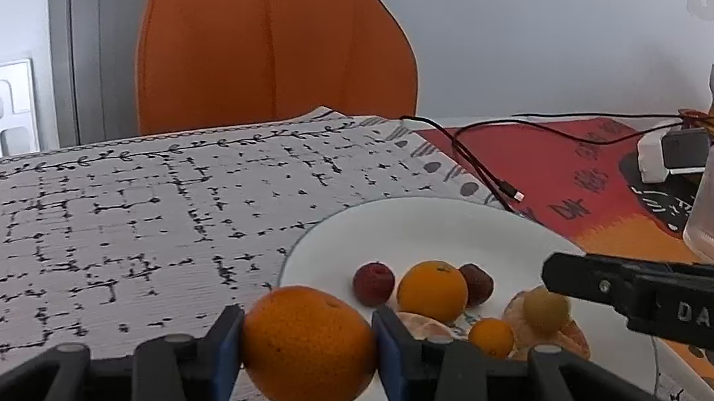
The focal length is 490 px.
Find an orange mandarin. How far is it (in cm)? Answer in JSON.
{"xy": [308, 349], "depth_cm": 12.1}
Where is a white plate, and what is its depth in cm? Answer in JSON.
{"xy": [421, 233], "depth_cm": 30.6}
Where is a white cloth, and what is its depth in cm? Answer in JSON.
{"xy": [18, 235], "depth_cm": 29.2}
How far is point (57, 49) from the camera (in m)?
1.362
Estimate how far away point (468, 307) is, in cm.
27.7
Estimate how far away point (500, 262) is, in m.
0.299
